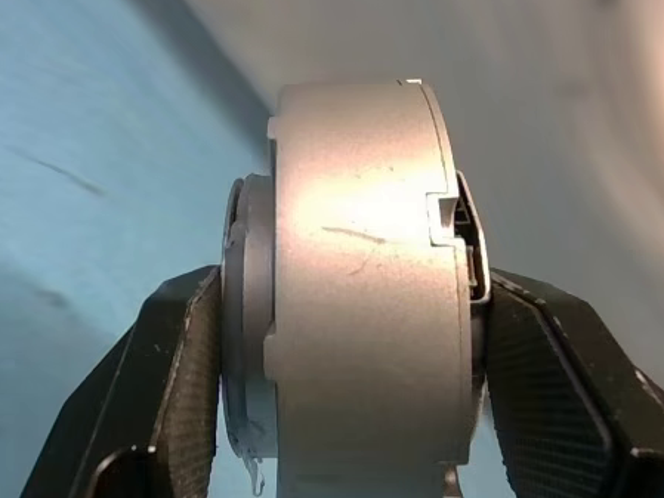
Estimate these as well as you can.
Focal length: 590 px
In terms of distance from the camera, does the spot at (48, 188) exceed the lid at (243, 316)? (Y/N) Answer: Y
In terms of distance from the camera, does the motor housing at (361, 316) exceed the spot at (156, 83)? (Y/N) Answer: N
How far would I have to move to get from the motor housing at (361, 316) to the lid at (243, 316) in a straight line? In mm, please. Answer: They're about 19 mm apart.
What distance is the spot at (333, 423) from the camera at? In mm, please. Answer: Looks like 83 mm.
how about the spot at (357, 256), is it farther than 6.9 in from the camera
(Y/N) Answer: N
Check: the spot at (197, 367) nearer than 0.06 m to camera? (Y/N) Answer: N
